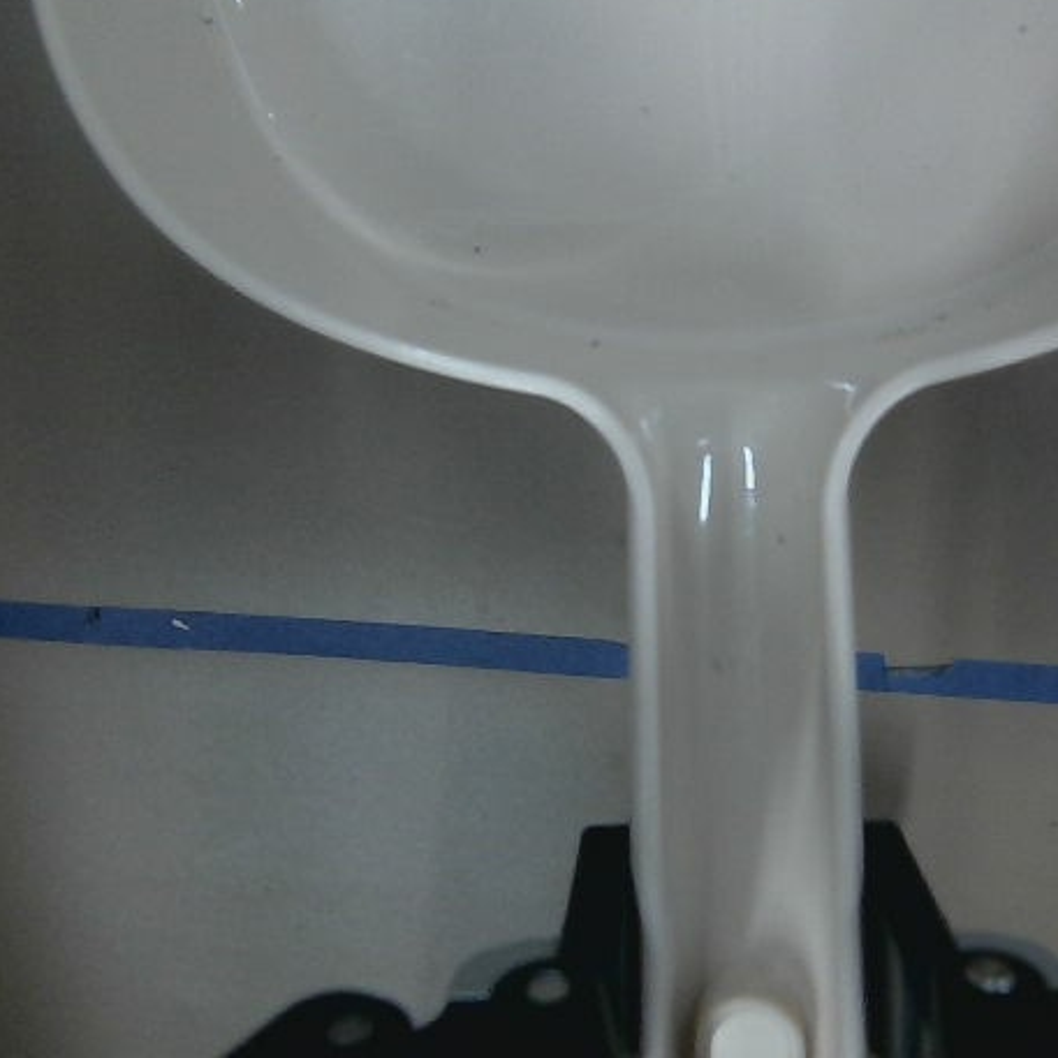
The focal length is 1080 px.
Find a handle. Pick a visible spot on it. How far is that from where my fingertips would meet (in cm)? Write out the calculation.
Where the fingertips would meet: at (741, 893), depth ≈ 16.0 cm
Handle: at (746, 850), depth ≈ 16.0 cm
Forward = object depth − fingertip depth = 16.0 − 16.0 = 0.0 cm
Right of the fingertips ≈ 0.1 cm
Down from the fingertips ≈ -0.7 cm
Total distance = √(forward² + right² + down²) = √(0.0² + 0.1² + (-0.7)²) = 0.7 cm
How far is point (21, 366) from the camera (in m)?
0.250
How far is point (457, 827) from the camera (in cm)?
27.4
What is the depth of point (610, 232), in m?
0.229
